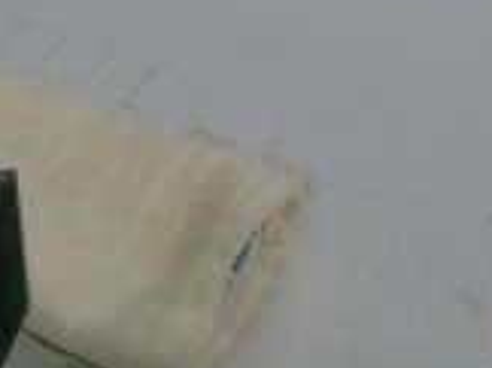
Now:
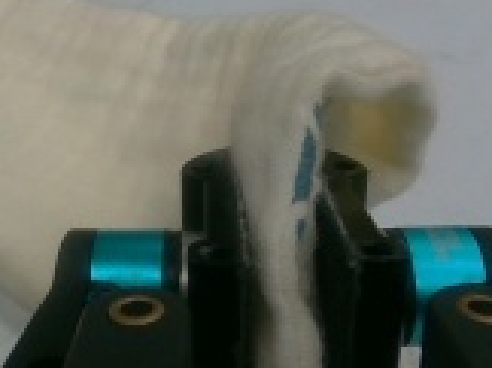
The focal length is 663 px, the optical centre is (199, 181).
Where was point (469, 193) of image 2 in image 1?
[308, 52]
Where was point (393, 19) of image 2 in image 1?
out of view
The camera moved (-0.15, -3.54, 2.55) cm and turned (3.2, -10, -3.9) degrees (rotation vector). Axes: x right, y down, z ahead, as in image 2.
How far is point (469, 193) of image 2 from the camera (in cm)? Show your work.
Match in image 1: (308, 52)
Lens distortion: small
With the camera's turn undone = (308, 52) rotated by (-3.2, 10, 3.9) degrees = (438, 97)
Disparity in y = 97 - 193 = -96 px
Pixels from centre = 97 - 181 = -84 px
Depth = (focal length * move down - pixels from centre * move ahead) / disparity = (663 * (-3.54) - (-84) * 2.55) / (-96) = (-2347.02 - (-214.2)) / (-96) = -2132.82 / (-96) = 22.2 cm
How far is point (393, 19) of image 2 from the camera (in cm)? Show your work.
Match in image 1: out of view, so can't triangulate
Estimated depth ≈ 30.6 cm
